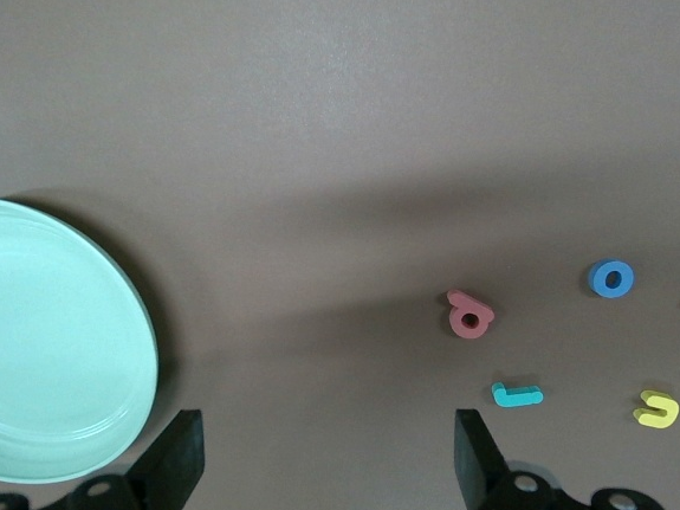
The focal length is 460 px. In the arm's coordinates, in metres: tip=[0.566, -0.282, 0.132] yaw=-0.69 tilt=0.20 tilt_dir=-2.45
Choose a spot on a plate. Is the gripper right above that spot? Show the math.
Plate: at (66, 350)
Spot straight below the gripper: (350, 286)
Gap right in the picture ≈ -0.192 m
Gap up in the picture ≈ -0.042 m
Picture right, in the arm's axes = (cos(yaw), sin(yaw)) = (cos(-0.69), sin(-0.69)) = (0.771, -0.637)
Picture up, in the arm's axes = (-sin(yaw), cos(yaw)) = (0.637, 0.771)
Move = gap right × picture right + gap up × picture up = -0.192 × (0.771, -0.637) + (-0.042) × (0.637, 0.771) = (-0.175, 0.090) m
Goal = tip + move = (0.566, -0.282) + (-0.175, 0.090) = (0.391, -0.192) m
Distance to move = √((-0.175)² + 0.090²) = 0.197 m
Lined up (within 0.02 m)? 0.197 ≥ 0.02, so no
